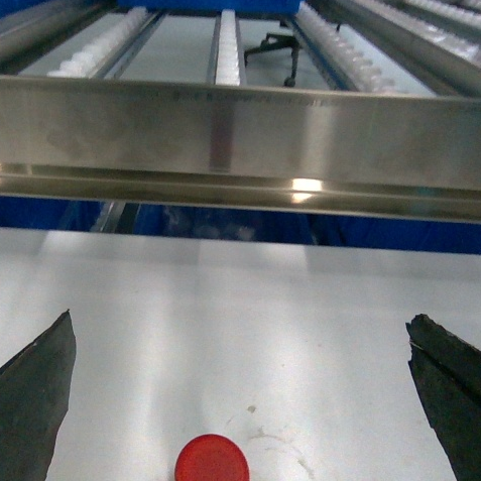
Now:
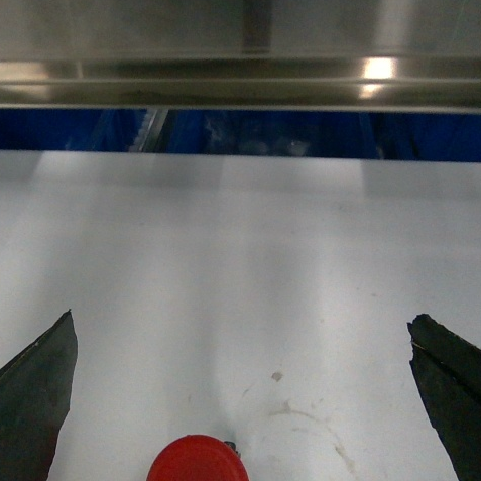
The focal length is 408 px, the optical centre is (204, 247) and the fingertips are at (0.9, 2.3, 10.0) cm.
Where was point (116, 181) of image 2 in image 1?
[112, 256]
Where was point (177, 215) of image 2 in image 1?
[164, 284]
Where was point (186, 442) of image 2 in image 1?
[200, 440]
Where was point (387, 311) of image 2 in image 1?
[330, 357]
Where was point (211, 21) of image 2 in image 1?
[189, 149]
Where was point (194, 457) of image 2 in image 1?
[208, 451]
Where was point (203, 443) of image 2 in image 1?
[213, 440]
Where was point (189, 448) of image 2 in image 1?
[203, 444]
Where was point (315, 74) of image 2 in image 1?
[264, 186]
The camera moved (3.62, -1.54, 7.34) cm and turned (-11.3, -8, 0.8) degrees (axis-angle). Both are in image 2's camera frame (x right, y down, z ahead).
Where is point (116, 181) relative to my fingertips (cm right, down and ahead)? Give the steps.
Same point in image 1: (112, 256)
Lens distortion: small
With the camera's turn undone = (112, 256) rotated by (11.3, 8, -0.8) degrees = (169, 176)
Shift in x = 169 - 116 = 53 px
Pixels from centre = 169 - 204 = -35 px
Depth = (focal length · move right - pixels from centre · move ahead) / shift = (408 · 3.62 - (-35) · 7.34) / 53 = (1476.96 - (-256.9)) / 53 = 1733.86 / 53 = 32.7 cm
Right of the camera = (x - centre x) · depth / focal length = (116 - 204) · 32.7 / 408 = -7.1 cm
Down from the camera = (y - centre y) · depth / focal length = (181 - 247) · 32.7 / 408 = -5.3 cm
From the fingertips = (right, down, depth) - fingertips = (-7.1, -5.3, 32.7) - (0.9, 2.3, 10.0) = (-8.0, -7.6, 22.7) cm
Would the fingertips close on that exact spot? no
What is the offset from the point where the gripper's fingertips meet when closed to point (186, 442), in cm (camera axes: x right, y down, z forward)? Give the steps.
Same point in image 1: (200, 440)
Lens distortion: small
With the camera's turn undone = (200, 440) rotated by (11.3, 8, -0.8) degrees = (258, 350)
Shift in y = 350 - 442 = -92 px
Pixels from centre = 350 - 247 = 103 px
Depth = (focal length · move down - pixels from centre · move ahead) / shift = (408 · (-1.54) - 103 · 7.34) / (-92) = (-628.32 - 756.02) / (-92) = -1384.34 / (-92) = 15.0 cm
Right of the camera = (x - centre x) · depth / focal length = (186 - 204) · 15.0 / 408 = -0.7 cm
Down from the camera = (y - centre y) · depth / focal length = (442 - 247) · 15.0 / 408 = 7.2 cm
From the fingertips = (right, down, depth) - fingertips = (-0.7, 7.2, 15.0) - (0.9, 2.3, 10.0) = (-1.6, 4.9, 5.0) cm
Would the fingertips close on that exact spot? no
